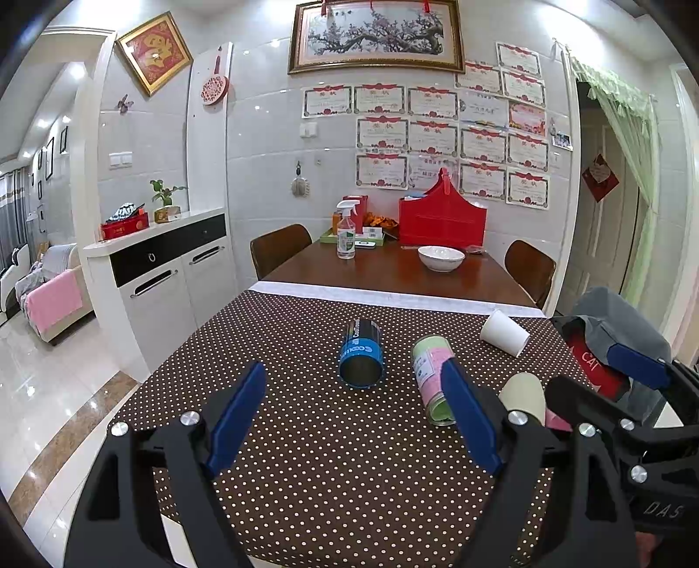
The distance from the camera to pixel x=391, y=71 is 1.07 m.
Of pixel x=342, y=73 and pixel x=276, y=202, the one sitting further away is pixel x=276, y=202.
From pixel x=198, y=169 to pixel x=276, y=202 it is 0.66 m.
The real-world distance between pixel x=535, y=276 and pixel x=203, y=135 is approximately 2.04 m.
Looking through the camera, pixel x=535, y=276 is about 0.92 m away.
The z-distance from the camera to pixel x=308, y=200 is 1.46 m.
